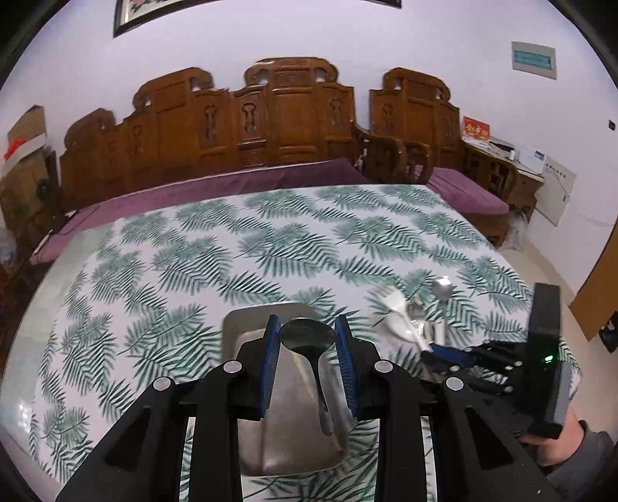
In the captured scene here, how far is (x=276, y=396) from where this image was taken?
26.0cm

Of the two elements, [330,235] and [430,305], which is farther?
[330,235]

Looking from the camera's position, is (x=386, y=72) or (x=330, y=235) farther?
(x=386, y=72)

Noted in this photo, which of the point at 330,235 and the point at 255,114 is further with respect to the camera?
the point at 255,114

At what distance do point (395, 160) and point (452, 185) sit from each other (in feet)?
1.58

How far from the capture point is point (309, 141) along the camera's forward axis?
1208 mm

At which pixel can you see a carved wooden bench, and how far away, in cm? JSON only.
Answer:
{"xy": [247, 123], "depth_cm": 111.4}

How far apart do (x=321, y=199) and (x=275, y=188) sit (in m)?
0.41

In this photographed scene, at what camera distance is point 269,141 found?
3.863 feet

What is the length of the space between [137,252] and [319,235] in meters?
0.46

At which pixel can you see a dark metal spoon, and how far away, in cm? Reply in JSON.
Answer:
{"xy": [308, 336], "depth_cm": 11.7}

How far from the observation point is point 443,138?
1261 mm

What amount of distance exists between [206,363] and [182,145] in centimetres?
127.6

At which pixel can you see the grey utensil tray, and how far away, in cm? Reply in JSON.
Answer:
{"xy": [232, 320], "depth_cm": 29.7}

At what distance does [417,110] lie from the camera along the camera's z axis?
117.0cm

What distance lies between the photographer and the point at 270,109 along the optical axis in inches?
43.31

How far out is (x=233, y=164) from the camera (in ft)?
3.92

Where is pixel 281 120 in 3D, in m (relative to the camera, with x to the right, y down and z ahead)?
(-0.149, -0.784, 1.137)

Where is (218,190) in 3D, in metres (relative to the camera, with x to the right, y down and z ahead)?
(-0.423, -0.339, 1.016)

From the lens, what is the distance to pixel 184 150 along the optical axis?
3.630ft
